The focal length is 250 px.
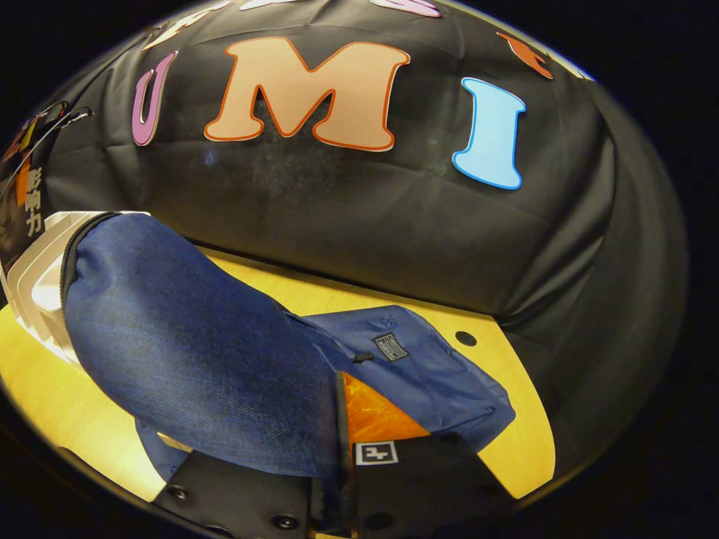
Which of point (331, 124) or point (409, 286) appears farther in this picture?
point (409, 286)

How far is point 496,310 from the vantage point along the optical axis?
0.61 m

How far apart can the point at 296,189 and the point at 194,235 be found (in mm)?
322

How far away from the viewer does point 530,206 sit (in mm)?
461

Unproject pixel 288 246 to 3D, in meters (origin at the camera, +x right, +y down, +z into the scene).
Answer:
(-0.158, -0.059, 0.525)

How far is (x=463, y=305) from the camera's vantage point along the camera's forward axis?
0.61 metres

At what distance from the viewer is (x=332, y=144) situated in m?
0.41

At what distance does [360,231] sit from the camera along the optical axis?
50.3 centimetres

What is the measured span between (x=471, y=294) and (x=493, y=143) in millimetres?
424

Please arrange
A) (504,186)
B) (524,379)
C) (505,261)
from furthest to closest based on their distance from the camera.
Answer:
(505,261) > (504,186) > (524,379)

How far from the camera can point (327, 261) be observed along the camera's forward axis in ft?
1.77

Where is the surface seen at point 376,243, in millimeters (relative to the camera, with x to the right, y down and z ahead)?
(37, -63, 516)

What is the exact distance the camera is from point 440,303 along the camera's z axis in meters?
0.61

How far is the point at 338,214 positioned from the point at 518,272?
1.632ft

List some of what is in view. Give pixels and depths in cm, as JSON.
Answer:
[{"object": "bag", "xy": [422, 374], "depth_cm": 21.0}]

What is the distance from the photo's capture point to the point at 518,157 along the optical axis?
0.41 metres

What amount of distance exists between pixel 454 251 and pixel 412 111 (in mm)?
356

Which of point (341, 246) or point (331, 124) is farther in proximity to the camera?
point (341, 246)
